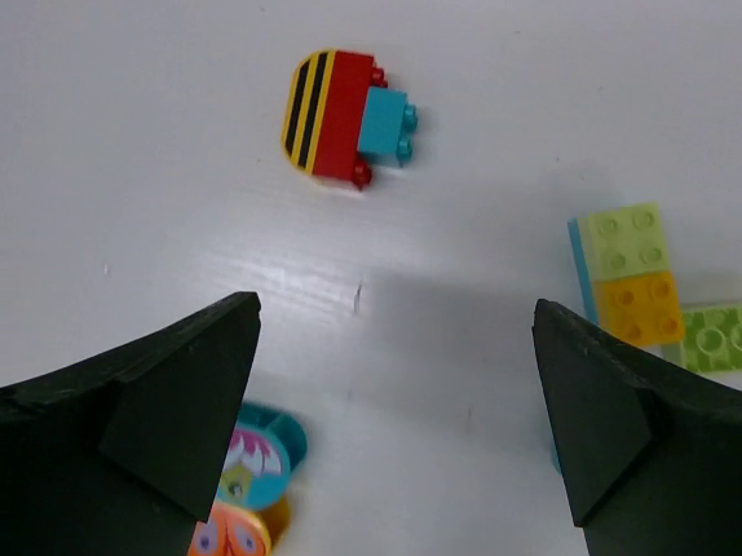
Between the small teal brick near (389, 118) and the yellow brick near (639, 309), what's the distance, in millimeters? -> Approx. 142 millimeters
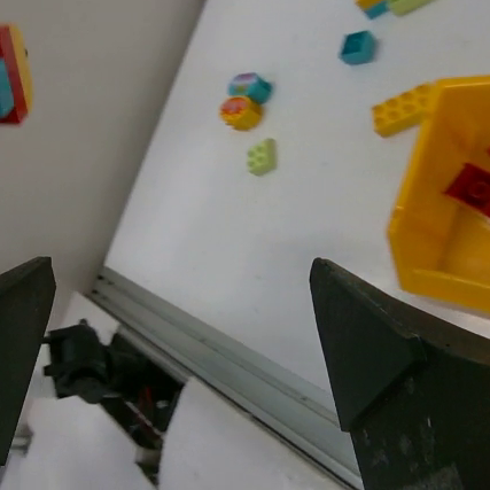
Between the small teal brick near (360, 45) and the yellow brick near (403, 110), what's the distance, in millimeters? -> Approx. 119 millimeters
